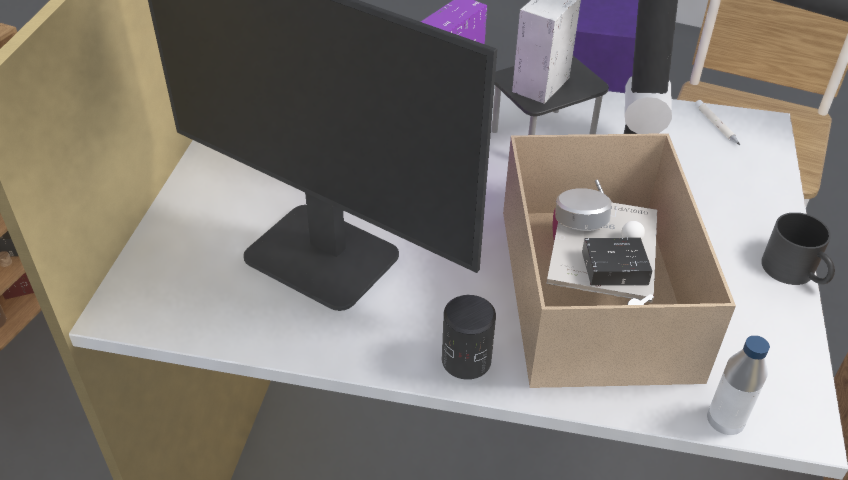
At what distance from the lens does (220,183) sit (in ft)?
5.311

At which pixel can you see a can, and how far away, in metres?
[583, 209], 1.352 metres

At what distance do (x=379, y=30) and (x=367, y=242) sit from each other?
0.475 meters

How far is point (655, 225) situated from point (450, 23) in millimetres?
457

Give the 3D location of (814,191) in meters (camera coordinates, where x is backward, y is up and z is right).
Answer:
(-2.388, 0.130, 1.045)

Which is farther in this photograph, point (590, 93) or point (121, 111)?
point (590, 93)

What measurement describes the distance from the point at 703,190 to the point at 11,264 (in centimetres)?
193.3

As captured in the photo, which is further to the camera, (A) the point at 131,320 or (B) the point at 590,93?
(B) the point at 590,93

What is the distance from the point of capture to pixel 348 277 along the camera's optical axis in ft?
4.718

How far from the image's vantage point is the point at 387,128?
1.201 metres

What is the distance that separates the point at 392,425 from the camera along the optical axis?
237.5 centimetres

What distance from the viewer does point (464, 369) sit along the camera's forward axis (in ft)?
4.214

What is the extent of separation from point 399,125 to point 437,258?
1.172 ft

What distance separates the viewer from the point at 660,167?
149.4cm

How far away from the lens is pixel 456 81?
1.082 metres

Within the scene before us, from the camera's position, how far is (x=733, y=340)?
1.366m

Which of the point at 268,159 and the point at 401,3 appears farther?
the point at 401,3

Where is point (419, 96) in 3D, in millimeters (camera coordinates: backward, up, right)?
(-1132, 182, -6)
